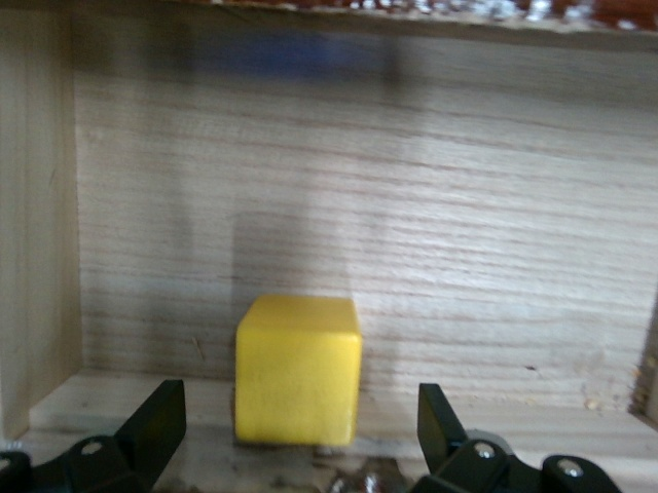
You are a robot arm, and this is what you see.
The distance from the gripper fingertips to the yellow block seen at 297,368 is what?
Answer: 1.6 cm
